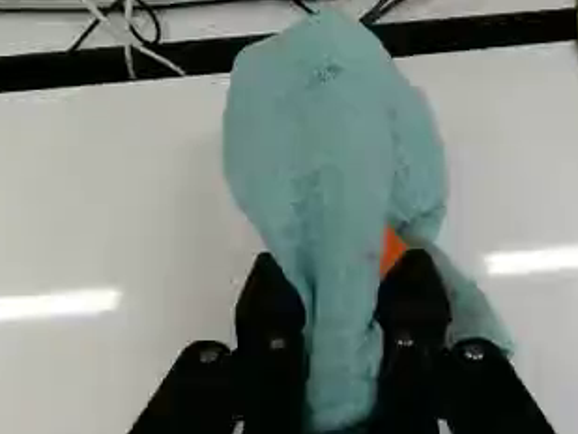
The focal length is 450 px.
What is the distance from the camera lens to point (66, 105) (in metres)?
0.269

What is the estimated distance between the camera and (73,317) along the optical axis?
0.687ft

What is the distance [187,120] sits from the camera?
0.257 meters

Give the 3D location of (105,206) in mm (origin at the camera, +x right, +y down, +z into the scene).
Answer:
(-90, -7, 235)

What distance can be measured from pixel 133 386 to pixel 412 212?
13.2 centimetres

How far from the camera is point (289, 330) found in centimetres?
12.9

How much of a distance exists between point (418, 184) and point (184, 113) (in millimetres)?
158

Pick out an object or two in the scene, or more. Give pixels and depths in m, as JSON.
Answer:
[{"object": "bunched blue-green towel", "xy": [332, 135], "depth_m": 0.126}]

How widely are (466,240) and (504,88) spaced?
4.16 inches

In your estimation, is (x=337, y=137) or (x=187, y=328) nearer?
(x=337, y=137)

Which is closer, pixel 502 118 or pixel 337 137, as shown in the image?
pixel 337 137

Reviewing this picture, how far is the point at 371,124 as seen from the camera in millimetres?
128

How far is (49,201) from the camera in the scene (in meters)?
0.239

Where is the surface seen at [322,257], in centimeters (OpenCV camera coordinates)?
(0.9, 1.0, 12.2)

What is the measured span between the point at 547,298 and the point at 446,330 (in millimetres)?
99

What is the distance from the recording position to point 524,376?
181 millimetres

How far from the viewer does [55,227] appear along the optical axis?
0.758ft

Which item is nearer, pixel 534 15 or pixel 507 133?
pixel 507 133
